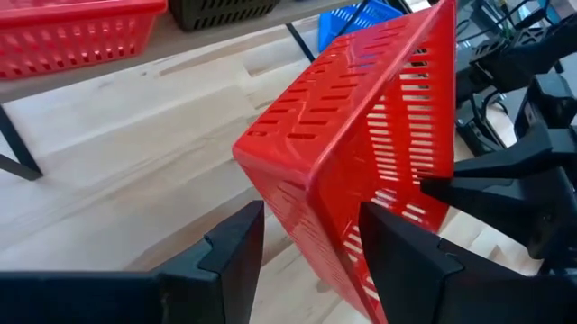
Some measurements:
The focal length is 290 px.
[INFO] measured depth of the point at column 96, row 203 (mm): 298
[INFO] the point at column 39, row 66 or the point at column 188, row 25 farther away: point at column 188, row 25
[INFO] shallower of the point at column 198, row 264 and the point at column 146, row 261: point at column 198, row 264
[INFO] the point at column 96, row 203 ↔ the point at column 146, row 261 distance (mm): 79
[INFO] farther from camera (the point at column 430, row 262 vs the point at column 109, row 108): point at column 109, row 108
